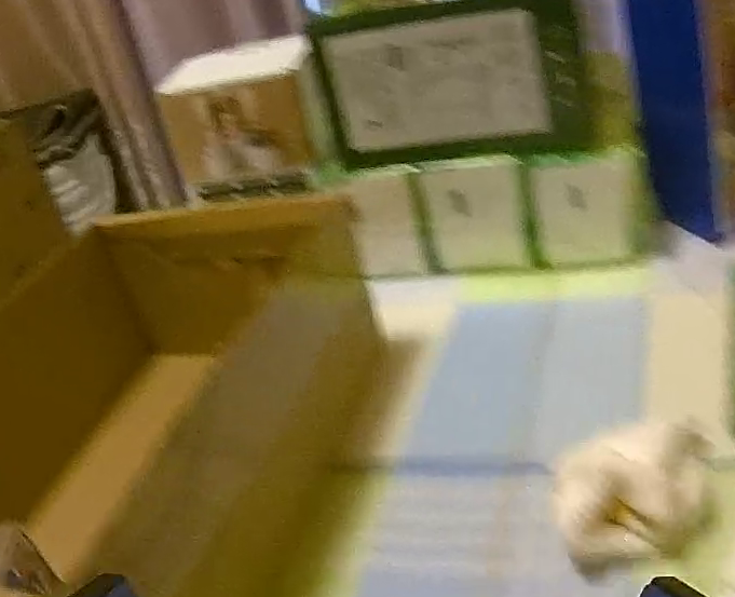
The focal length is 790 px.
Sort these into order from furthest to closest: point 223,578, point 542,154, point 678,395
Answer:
1. point 542,154
2. point 678,395
3. point 223,578

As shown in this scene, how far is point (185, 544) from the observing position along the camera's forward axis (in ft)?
1.124

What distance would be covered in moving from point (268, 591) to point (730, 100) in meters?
0.469

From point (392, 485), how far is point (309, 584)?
83 mm

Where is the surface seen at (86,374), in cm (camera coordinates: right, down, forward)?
(-21.3, 5.4, 58.8)

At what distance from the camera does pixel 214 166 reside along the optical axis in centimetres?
70.2

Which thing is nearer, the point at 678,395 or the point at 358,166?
the point at 678,395

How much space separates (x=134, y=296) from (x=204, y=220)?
0.365ft

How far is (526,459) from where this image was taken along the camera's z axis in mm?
465

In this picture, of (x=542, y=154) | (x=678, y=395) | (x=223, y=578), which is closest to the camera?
(x=223, y=578)

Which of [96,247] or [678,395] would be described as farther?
[96,247]

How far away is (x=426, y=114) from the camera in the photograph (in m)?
0.597

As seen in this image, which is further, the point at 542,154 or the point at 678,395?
the point at 542,154

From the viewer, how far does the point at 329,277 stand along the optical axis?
49.8cm

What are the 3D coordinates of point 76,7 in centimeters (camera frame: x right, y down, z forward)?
(-65.0, -66.8, 166.2)

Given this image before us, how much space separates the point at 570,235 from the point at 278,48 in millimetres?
298

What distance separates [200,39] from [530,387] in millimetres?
1441

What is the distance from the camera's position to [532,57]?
55.1 cm

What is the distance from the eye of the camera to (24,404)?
1.720 feet

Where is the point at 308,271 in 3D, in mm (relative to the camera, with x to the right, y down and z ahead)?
(-34, -16, 472)

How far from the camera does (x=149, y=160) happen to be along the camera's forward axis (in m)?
1.826

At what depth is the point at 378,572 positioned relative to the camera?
416 mm

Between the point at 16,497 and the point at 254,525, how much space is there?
0.209 m
